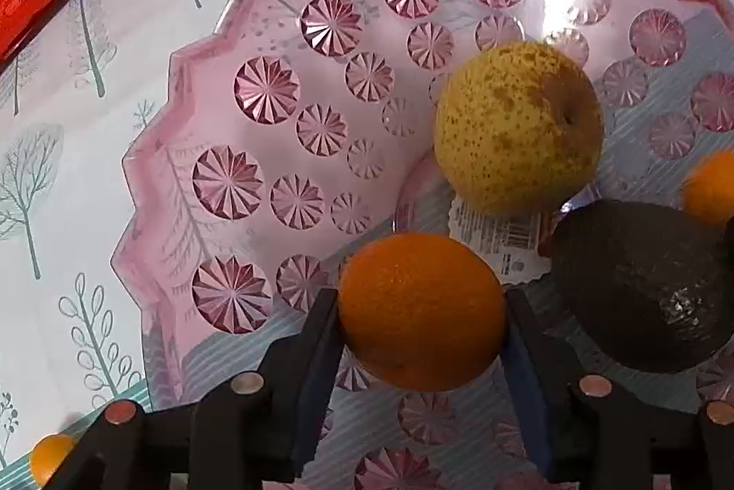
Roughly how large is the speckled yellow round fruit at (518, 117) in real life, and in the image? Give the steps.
Actual size ≈ 6.4 cm
Opposite edges: (518, 43), (518, 214)
Size in pixels = 214 − 43 = 171 px
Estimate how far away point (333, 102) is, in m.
0.187
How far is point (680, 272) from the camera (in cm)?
11.6
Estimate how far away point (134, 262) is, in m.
0.115
